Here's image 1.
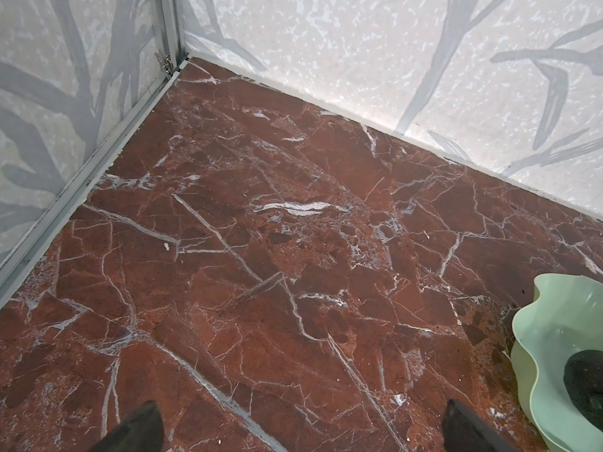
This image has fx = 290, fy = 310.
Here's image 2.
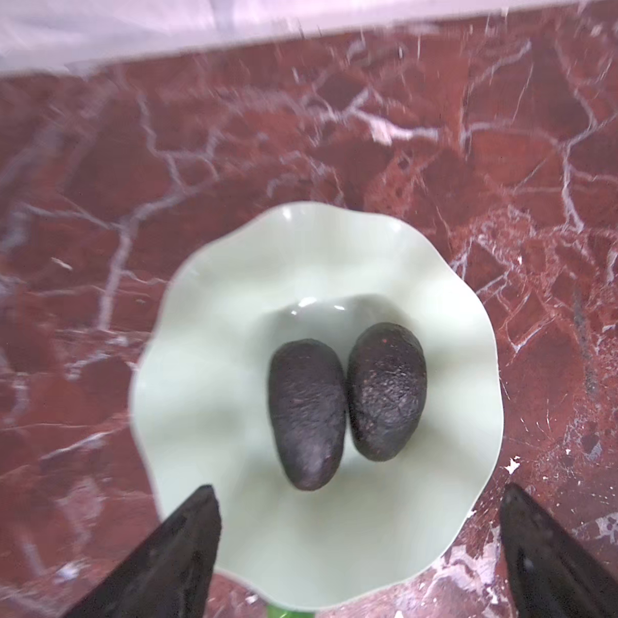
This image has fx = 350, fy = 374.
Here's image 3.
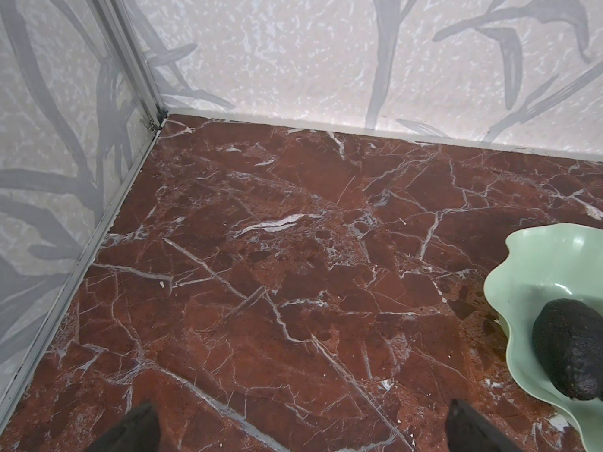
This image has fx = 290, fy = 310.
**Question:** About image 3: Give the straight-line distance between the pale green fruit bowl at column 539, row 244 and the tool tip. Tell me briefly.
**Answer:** 363 millimeters, roughly.

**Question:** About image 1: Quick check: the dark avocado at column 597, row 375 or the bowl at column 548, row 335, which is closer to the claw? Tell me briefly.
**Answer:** Closer one's the dark avocado.

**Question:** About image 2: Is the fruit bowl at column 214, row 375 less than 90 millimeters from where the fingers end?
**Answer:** No.

